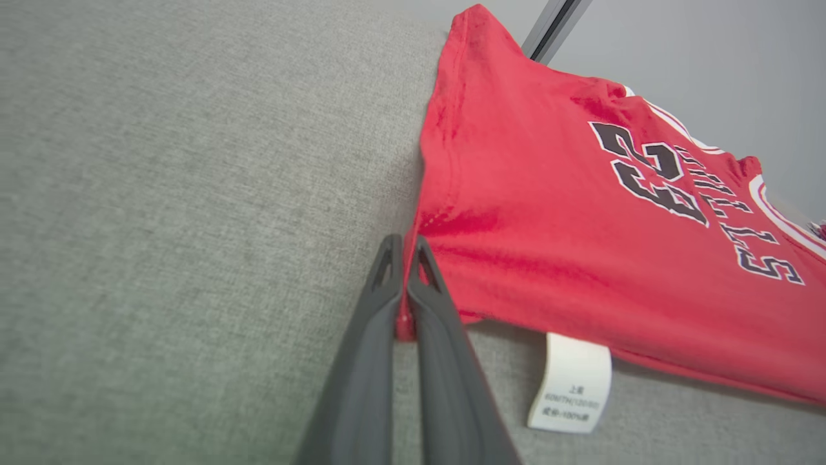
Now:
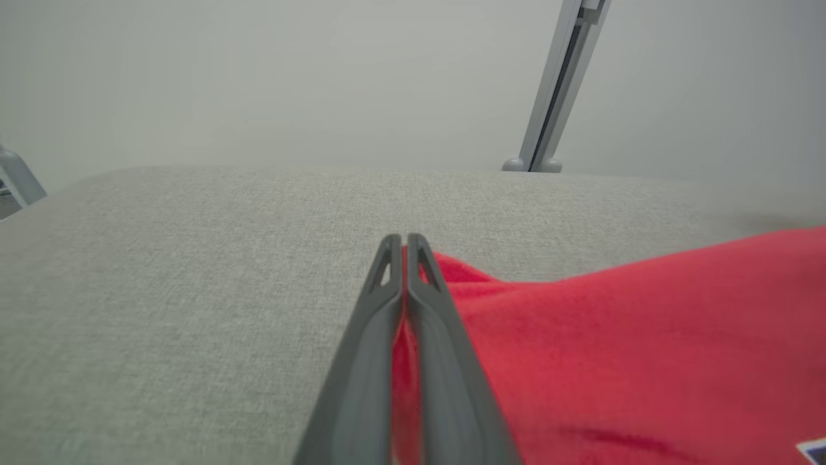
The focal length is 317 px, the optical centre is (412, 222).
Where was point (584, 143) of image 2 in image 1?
hidden
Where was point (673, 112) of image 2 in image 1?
[638, 78]
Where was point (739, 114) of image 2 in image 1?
[688, 100]
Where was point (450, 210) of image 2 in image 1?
[442, 28]
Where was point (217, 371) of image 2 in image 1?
[269, 16]
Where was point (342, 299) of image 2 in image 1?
[356, 25]
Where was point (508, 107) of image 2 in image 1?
[509, 21]
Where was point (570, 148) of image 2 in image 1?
hidden
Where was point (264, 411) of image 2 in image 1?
[301, 38]
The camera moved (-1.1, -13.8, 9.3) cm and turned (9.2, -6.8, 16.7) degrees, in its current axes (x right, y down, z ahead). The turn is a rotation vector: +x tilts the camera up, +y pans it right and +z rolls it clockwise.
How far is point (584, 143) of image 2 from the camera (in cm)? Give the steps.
Match in image 1: hidden, so can't triangulate
Depth ≈ 60.0 cm
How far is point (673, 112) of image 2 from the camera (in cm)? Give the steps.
Match in image 1: (638, 78)
Lens distortion: too large to triangulate
Depth ≈ 55.9 cm
